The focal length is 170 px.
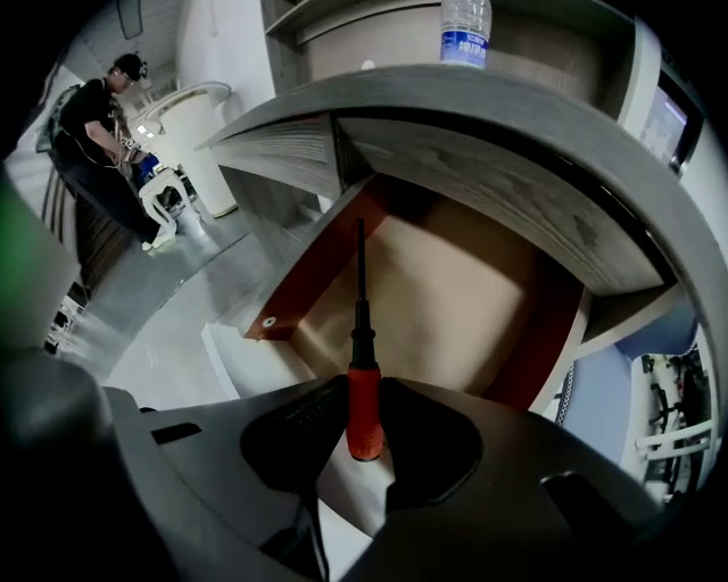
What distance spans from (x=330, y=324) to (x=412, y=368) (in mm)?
83

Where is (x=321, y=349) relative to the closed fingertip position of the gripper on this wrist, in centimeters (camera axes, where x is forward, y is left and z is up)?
(4.7, 3.4, -0.1)

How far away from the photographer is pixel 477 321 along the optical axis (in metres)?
0.131

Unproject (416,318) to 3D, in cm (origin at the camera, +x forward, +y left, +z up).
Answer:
(14.2, -4.5, -2.3)

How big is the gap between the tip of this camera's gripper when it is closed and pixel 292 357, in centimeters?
7.5

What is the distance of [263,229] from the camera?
613 millimetres

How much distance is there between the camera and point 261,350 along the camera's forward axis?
0.125m

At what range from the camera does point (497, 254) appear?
0.139 metres

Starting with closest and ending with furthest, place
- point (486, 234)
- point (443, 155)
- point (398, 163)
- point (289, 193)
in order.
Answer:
point (443, 155) → point (398, 163) → point (486, 234) → point (289, 193)

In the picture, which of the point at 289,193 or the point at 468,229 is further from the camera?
the point at 289,193

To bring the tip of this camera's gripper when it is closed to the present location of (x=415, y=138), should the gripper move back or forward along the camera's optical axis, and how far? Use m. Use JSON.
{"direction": "back", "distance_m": 0.032}

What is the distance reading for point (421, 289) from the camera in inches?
5.81

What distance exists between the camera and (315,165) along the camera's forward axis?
0.126 meters

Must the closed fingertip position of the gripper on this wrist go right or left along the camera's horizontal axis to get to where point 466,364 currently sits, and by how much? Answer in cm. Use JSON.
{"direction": "right", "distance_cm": 9.2}

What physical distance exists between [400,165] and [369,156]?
0.028 m

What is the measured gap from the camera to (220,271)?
655 mm

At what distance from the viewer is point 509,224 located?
7.9 centimetres

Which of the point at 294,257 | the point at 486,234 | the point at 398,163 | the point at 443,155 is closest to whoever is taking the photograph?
the point at 443,155

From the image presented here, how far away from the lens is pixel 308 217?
696 millimetres

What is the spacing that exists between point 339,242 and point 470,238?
0.414 ft

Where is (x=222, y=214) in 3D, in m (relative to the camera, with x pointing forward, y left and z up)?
(0.804, 0.856, 0.471)

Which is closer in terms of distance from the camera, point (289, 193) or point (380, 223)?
point (380, 223)

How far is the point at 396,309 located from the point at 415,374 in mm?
57

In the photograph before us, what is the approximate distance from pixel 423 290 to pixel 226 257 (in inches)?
33.73

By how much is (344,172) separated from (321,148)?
0.027 m

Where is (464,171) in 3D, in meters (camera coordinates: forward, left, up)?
(0.073, -0.054, 0.065)
